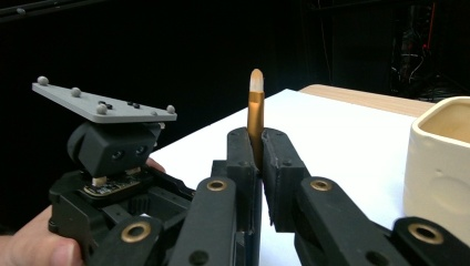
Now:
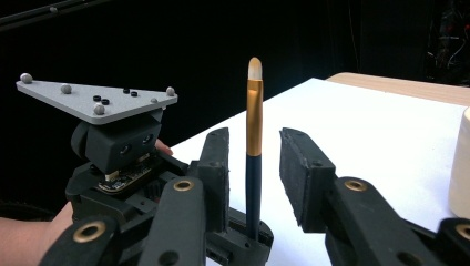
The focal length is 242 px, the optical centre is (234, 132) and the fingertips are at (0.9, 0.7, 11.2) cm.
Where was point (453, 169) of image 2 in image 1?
[406, 175]
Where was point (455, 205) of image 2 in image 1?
[408, 208]
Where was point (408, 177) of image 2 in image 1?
[371, 183]
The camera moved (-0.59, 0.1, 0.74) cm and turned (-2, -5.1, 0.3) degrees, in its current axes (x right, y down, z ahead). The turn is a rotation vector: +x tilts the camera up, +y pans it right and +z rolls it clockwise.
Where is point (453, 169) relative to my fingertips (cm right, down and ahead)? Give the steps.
In image 1: (406, 175)
Lens distortion: small, but there's too little parallax to triangulate reliably
Depth by eye: about 20.7 cm
Right of the camera: about 19.0 cm
Down from the camera: about 3.2 cm
Offset = (right, down, depth) - fingertips = (19.0, 3.2, 20.7) - (0.9, 0.7, 11.2) = (18.1, 2.5, 9.5) cm
Is that point where the fingertips would close? no
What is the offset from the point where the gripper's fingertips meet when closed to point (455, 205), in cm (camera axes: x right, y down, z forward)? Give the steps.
In image 1: (408, 208)
Lens distortion: small
Corrected for the turn = (408, 208) rotated by (2, 5.1, -0.3) degrees = (441, 203)
Shift in x = 441 - 455 = -14 px
Pixels from centre = 441 - 234 = 207 px
Depth = (focal length * move right - pixels from centre * move ahead) / shift = (242 * (-0.59) - 207 * 0.74) / (-14) = (-142.78 - 153.18) / (-14) = -295.96 / (-14) = 21.1 cm
Right of the camera = (x - centre x) * depth / focal length = (455 - 234) * 21.1 / 242 = 19.3 cm
Down from the camera = (y - centre y) * depth / focal length = (205 - 132) * 21.1 / 242 = 6.4 cm
Offset = (right, down, depth) - fingertips = (19.3, 6.4, 21.1) - (0.9, 0.7, 11.2) = (18.4, 5.7, 9.9) cm
Is that point where the fingertips would close? no
